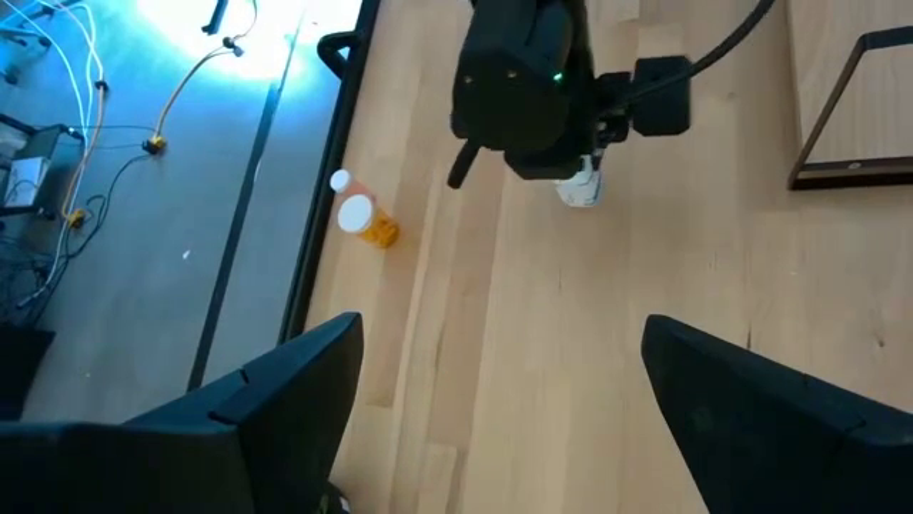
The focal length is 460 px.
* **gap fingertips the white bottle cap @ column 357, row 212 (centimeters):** 43.2
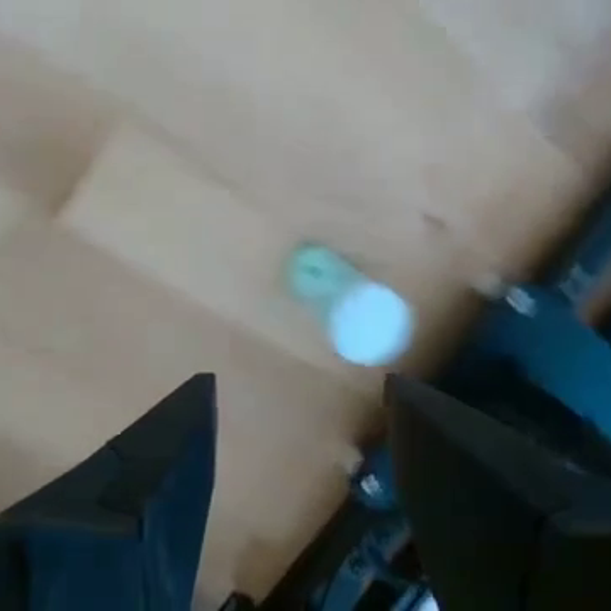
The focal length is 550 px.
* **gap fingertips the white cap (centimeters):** 7.6
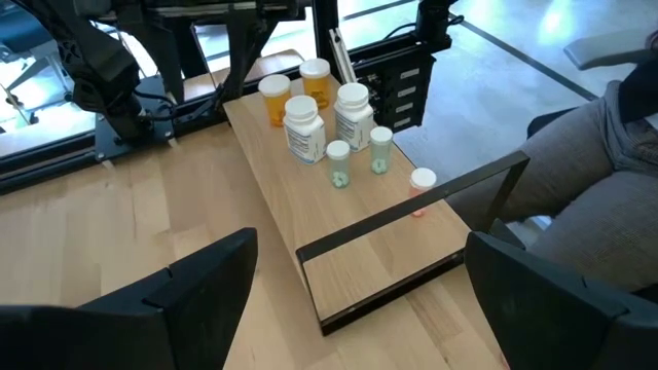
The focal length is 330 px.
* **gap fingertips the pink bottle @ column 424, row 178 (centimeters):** 25.9
